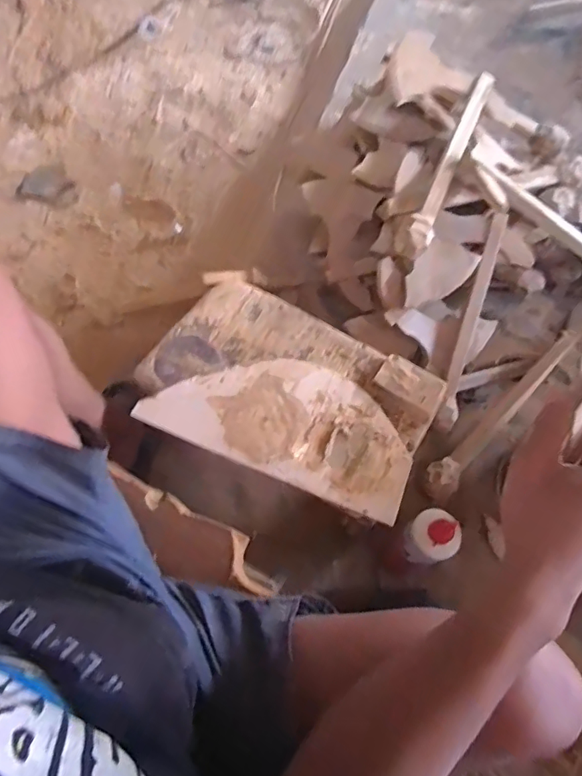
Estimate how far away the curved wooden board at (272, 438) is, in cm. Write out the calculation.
Edge pixels: (136, 403), (397, 513)
True size ~ 39.7 cm
Apparent size = sqrt((397 - 136)**2 + (513 - 403)**2) = 283 px
Focal length ~ 520 px
Depth = focal length * true size / apparent size = 520 * 39.7 / 283 = 72.9 cm
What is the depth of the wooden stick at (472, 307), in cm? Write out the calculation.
Edge pixels: (500, 211), (443, 431)
True size ~ 39.8 cm
Apparent size = sqrt((500 - 443)**2 + (431 - 211)**2) = 227 px
Depth = focal length * true size / apparent size = 520 * 39.8 / 227 = 91.2 cm
